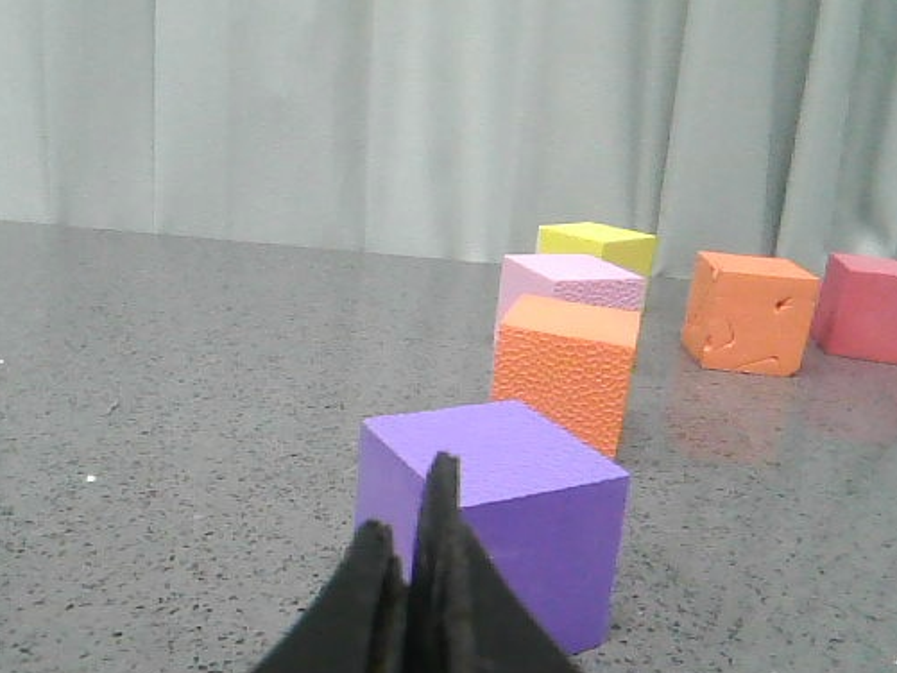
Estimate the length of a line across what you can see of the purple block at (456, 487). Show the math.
Real span ~ 8.4 cm
Opposite edges: (360, 443), (616, 560)
Span in the image = sqrt((616 - 360)**2 + (560 - 443)**2) = 281 px
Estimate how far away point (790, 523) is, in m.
0.362
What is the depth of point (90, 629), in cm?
26.1
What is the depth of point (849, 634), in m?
0.293
